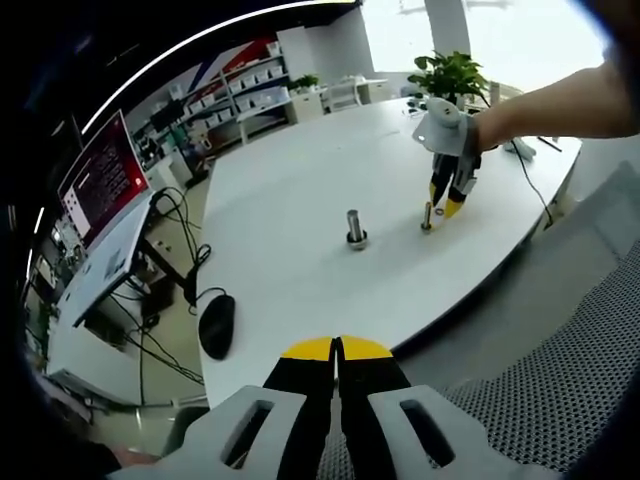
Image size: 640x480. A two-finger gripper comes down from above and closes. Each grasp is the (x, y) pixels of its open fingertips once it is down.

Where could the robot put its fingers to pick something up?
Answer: [[343, 230], [366, 229]]

